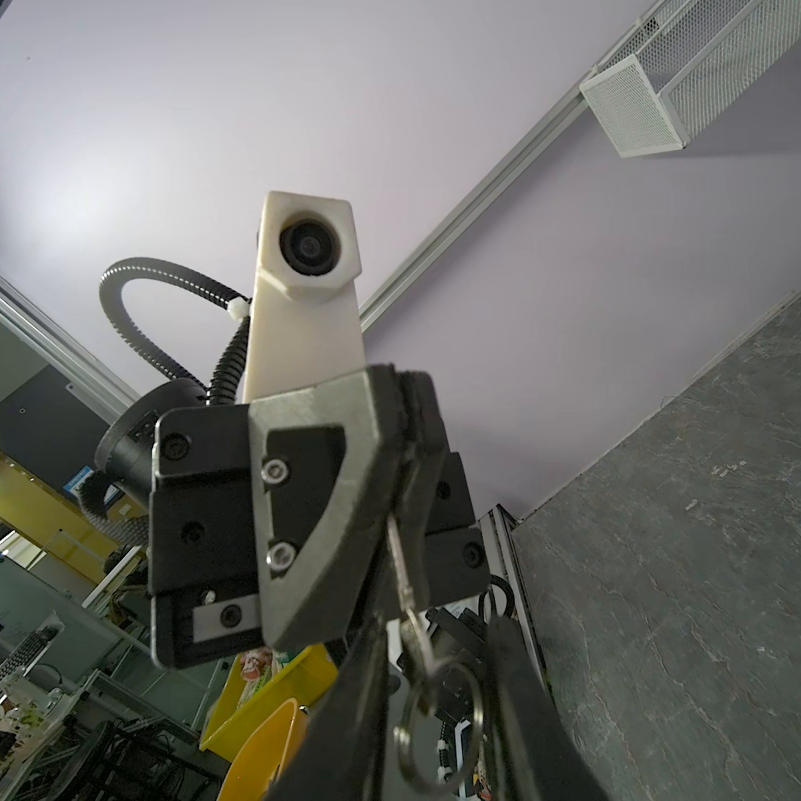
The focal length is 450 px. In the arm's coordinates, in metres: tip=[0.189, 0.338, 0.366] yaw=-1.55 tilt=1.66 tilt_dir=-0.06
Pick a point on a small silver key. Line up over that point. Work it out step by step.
Small silver key: at (402, 568)
Going straight down, the gripper lands at: (429, 641)
Error right in the image ≈ 0.008 m, after correcting for the viewing angle (in raw pixels, the point is left of the landing spot)
Error up in the image ≈ 0.000 m
Image right, in the arm's axes = (cos(yaw), sin(yaw)) = (cos(-1.55), sin(-1.55)) = (0.021, -1.000)
Image up, in the arm's axes = (-sin(yaw), cos(yaw)) = (1.000, 0.021)
Move = error right × image right + error up × image up = 0.008 × (0.021, -1.000) + 0.000 × (1.000, 0.021) = (0.000, -0.008) m
New position = tip + move = (0.189, 0.338) + (0.000, -0.008) = (0.189, 0.330) m
Distance to move = √(0.000² + (-0.008)²) = 0.008 m
Lined up to begin with (within 0.02 m)? 0.008 < 0.02, so yes
